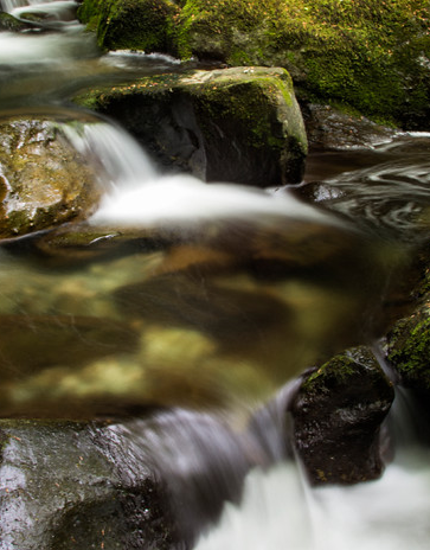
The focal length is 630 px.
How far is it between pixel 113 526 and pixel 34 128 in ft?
11.6

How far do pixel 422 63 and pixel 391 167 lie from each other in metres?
1.41

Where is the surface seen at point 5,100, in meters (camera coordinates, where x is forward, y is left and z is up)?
(6.41, 2.18, 1.82)

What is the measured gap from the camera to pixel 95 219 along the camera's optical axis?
5039mm

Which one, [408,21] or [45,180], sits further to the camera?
[408,21]

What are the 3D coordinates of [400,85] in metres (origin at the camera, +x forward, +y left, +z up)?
(6.78, -1.95, 1.99)

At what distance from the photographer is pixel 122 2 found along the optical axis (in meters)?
7.98

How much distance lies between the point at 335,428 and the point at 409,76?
189 inches

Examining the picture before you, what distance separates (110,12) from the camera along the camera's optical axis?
8139mm

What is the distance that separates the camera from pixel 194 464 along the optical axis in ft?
9.72

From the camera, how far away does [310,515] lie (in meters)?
3.08

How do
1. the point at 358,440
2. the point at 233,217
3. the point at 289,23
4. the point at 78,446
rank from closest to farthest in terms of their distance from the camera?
the point at 78,446
the point at 358,440
the point at 233,217
the point at 289,23

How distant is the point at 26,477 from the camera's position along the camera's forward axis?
2.50 metres

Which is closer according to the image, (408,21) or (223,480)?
(223,480)

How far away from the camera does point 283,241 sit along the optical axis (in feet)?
16.0

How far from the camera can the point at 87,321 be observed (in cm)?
381

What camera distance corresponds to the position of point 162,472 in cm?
281

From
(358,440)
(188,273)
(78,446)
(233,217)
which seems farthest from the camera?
(233,217)

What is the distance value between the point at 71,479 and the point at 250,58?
540 centimetres

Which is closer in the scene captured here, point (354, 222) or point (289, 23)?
point (354, 222)

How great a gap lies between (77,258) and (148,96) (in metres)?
1.97

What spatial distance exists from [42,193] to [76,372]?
6.71ft

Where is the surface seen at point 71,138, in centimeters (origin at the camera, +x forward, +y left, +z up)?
(529, 122, 116)
